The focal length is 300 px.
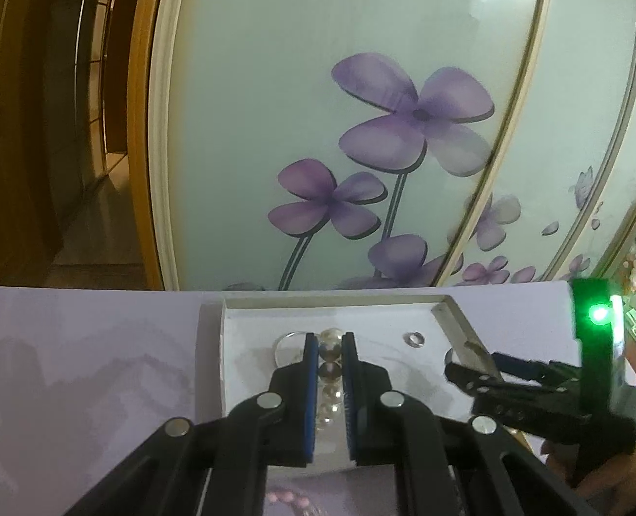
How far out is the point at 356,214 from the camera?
2.363ft

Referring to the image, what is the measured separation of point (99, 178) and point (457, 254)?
105.44 inches

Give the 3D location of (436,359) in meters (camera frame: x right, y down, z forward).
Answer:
(0.140, 0.120, 0.320)

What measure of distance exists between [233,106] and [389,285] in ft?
2.198

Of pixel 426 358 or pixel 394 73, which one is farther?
pixel 394 73

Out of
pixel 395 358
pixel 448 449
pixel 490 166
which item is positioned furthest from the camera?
pixel 490 166

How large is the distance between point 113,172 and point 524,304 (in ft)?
9.924

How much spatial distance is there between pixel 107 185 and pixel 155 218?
82.43 inches

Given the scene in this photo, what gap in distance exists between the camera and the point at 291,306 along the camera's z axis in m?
0.333

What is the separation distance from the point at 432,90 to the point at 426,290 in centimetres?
45.3

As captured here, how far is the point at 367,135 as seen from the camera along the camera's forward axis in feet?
1.954

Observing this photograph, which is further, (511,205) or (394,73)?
(511,205)

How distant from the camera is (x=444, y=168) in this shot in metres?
0.683

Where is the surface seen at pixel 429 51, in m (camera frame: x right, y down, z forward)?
(0.228, -0.439, 0.488)

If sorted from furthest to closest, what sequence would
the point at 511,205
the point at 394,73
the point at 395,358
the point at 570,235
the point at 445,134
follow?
the point at 570,235
the point at 511,205
the point at 445,134
the point at 394,73
the point at 395,358

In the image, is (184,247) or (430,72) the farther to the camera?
(184,247)

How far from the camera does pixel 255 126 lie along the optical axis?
0.537m

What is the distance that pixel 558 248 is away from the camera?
1.099 meters

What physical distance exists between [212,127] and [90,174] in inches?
84.26

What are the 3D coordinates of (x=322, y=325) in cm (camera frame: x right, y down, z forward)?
(0.5, 7.6, 33.2)

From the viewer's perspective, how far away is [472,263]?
3.262ft

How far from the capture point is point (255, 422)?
6.4cm

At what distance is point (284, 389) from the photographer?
83mm
